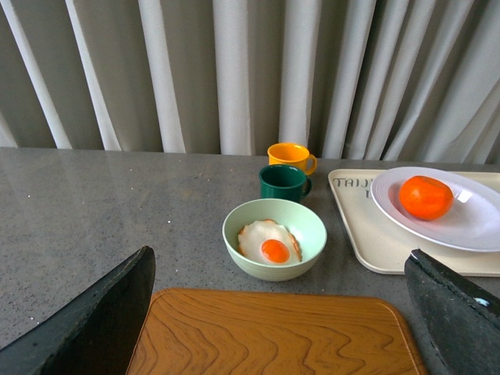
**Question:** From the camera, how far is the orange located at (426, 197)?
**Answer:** 46.8 centimetres.

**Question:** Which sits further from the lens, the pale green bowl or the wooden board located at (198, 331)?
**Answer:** The pale green bowl.

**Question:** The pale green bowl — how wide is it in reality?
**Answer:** 12.5 centimetres.

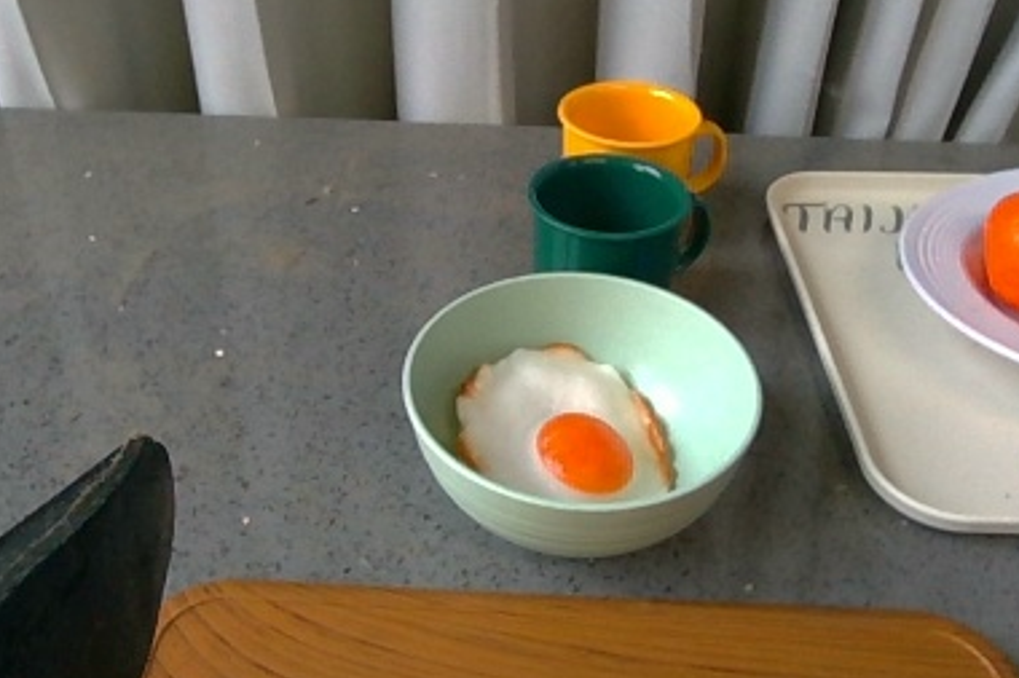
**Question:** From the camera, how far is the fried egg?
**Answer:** 41.3 centimetres.

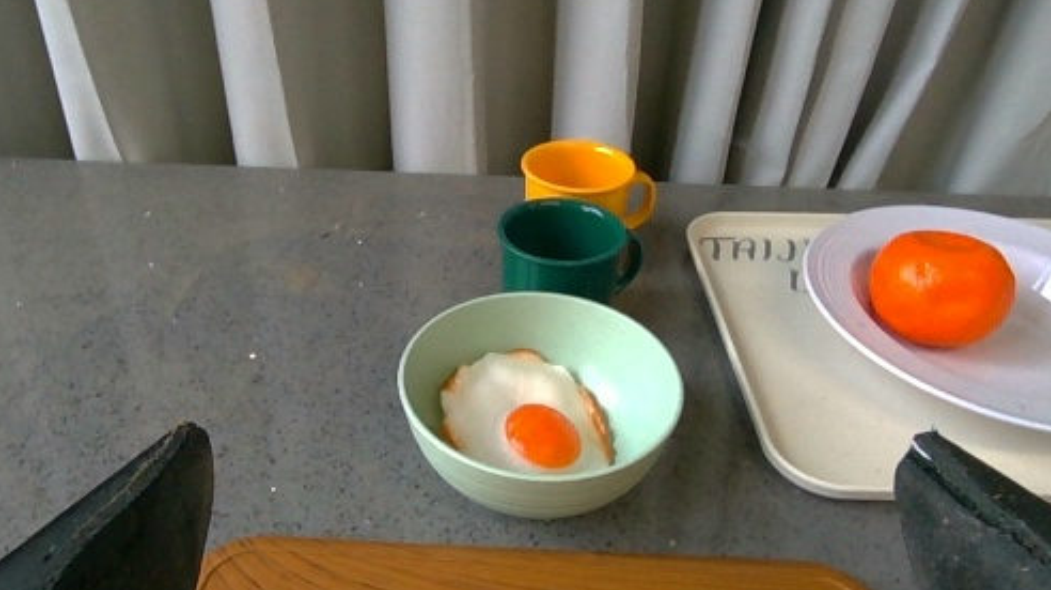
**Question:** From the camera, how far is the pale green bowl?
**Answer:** 43.9 centimetres.

